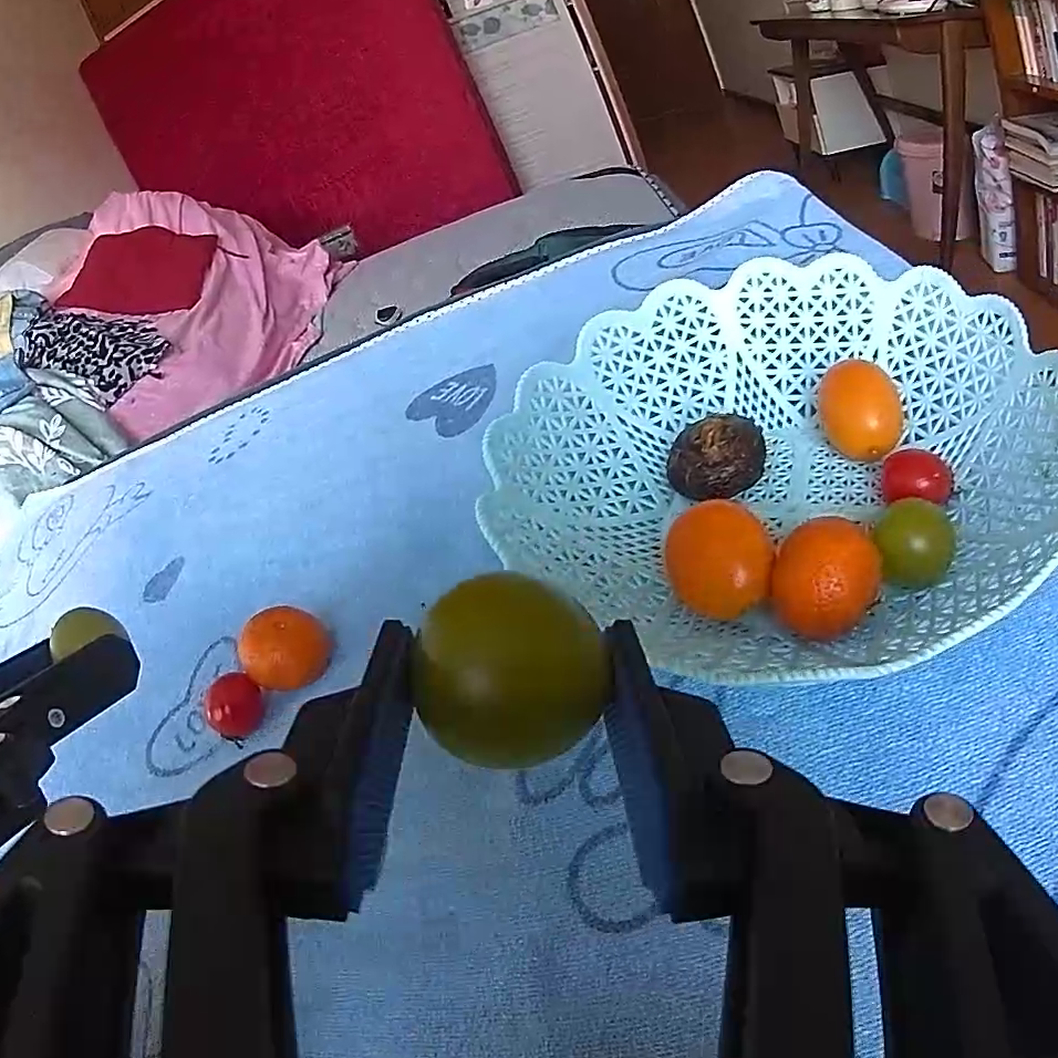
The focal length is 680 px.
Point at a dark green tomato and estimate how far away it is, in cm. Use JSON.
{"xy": [511, 663], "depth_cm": 10.0}
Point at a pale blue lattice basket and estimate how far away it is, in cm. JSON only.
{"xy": [579, 502], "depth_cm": 26.1}
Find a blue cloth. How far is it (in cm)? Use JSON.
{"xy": [506, 1017], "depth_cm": 14.5}
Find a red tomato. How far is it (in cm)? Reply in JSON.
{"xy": [911, 473], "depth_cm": 20.6}
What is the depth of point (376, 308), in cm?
179.0
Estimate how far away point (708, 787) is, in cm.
7.4
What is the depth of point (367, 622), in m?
0.29
